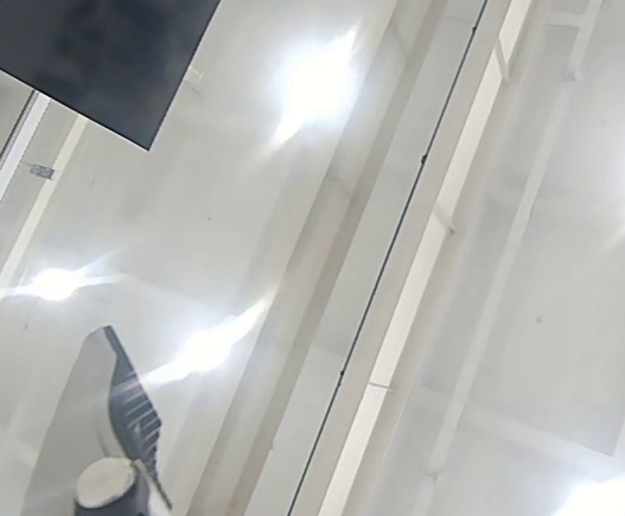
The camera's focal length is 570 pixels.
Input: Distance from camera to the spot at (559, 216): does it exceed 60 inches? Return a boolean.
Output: True
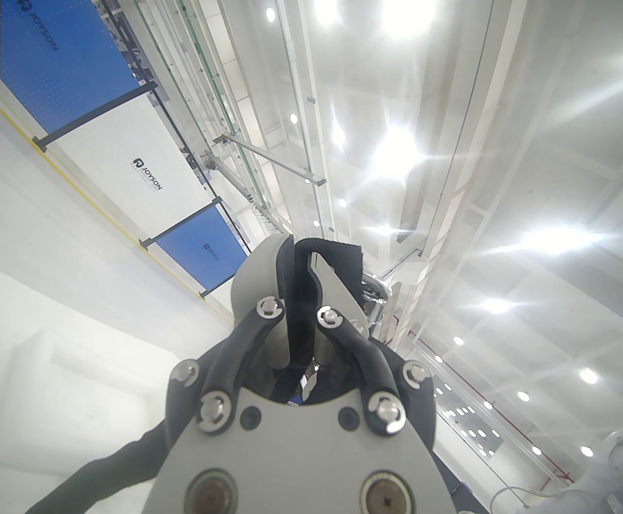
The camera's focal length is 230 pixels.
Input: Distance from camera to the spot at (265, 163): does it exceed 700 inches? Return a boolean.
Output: False
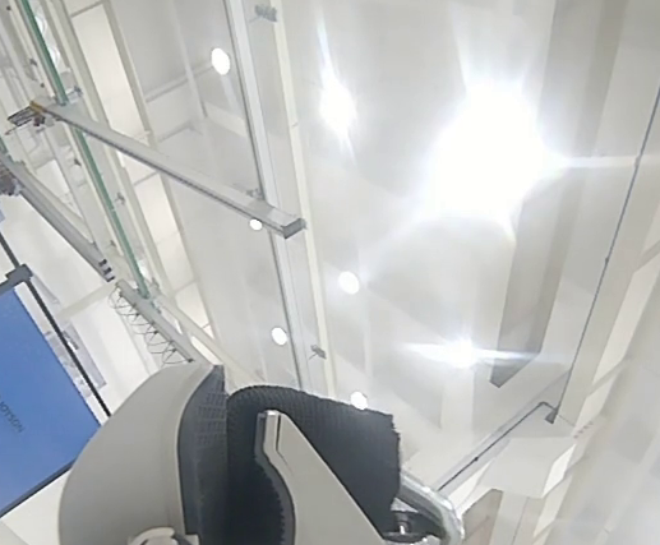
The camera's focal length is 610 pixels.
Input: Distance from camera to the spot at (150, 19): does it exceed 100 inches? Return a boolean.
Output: True
